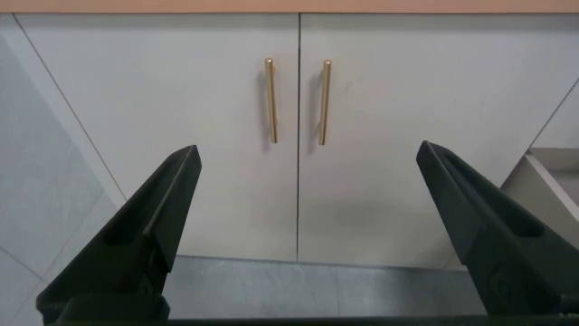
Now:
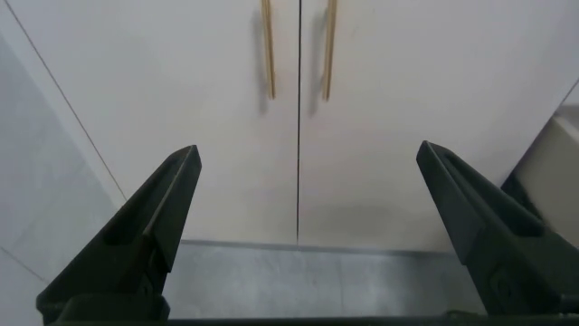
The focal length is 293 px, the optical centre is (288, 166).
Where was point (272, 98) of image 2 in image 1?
[274, 142]
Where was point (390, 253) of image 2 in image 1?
[385, 267]
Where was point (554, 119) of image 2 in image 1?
[526, 156]
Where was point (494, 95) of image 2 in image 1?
[473, 139]
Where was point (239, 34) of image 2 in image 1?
[245, 90]
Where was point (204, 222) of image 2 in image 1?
[211, 240]
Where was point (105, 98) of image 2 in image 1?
[124, 138]
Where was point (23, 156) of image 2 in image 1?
[52, 190]
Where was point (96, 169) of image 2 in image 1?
[113, 195]
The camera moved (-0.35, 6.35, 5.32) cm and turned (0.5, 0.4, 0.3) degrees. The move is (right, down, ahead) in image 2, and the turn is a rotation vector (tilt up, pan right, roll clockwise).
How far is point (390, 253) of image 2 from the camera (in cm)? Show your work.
In image 1: (385, 267)
Lens distortion: small
Without the rotation = (385, 267) rotated by (-0.5, -0.4, -0.3) degrees = (384, 269)
Parallax in y = 269 − 253 = 16 px
Pixels from centre = 269 − 166 = 103 px
Depth = (focal length × move down − pixels from centre × move ahead) / parallax = (293 × 6.35 − 103 × 5.32) / 16 = (1860.55 − 547.96) / 16 = 1312.59 / 16 = 82.0 cm
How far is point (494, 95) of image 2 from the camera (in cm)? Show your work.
In image 1: (473, 139)
Lens distortion: small
Without the rotation = (473, 139) rotated by (-0.5, -0.4, -0.3) degrees = (470, 141)
Parallax in y = 141 − 95 = 46 px
Pixels from centre = 141 − 166 = -25 px
Depth = (focal length × move down − pixels from centre × move ahead) / parallax = (293 × 6.35 − (-25) × 5.32) / 46 = (1860.55 − (-133)) / 46 = 1993.55 / 46 = 43.3 cm
